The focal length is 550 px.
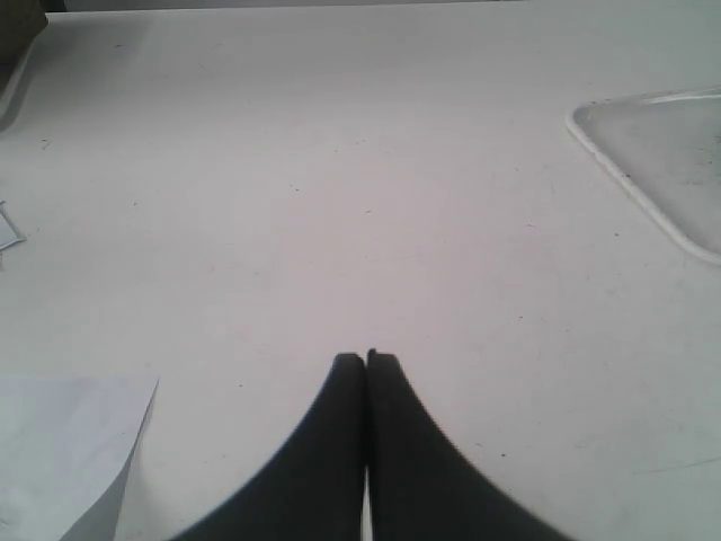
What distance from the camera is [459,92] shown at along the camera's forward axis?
48.5cm

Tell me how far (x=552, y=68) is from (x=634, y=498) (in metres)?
0.400

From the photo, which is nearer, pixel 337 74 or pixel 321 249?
pixel 321 249

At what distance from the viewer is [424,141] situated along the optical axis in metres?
0.429

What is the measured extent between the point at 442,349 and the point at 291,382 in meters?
0.077

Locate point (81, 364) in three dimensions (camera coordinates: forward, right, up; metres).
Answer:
(0.275, -0.136, -0.059)

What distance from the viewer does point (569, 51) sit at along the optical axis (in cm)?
54.1

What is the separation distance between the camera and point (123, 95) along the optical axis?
0.486 metres

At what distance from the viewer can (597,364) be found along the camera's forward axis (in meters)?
0.274

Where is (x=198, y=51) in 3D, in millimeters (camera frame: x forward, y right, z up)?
(550, -157, 191)

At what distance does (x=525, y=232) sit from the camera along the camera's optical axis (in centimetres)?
34.8

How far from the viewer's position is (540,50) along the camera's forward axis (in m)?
0.545

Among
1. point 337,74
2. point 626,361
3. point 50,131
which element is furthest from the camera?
point 337,74

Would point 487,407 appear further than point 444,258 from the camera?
No

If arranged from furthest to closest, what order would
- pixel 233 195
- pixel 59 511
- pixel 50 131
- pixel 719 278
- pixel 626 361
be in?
1. pixel 50 131
2. pixel 233 195
3. pixel 719 278
4. pixel 626 361
5. pixel 59 511

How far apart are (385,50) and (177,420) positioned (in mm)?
419

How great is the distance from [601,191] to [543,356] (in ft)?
0.512

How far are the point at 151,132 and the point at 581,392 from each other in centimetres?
35.9

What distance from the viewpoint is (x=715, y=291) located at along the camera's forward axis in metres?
0.310

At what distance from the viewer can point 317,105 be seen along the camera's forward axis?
1.552 feet

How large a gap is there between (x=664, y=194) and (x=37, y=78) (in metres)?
0.527

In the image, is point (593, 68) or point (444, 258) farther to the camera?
point (593, 68)

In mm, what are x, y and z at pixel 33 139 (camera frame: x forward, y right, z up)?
(434, -252, 82)
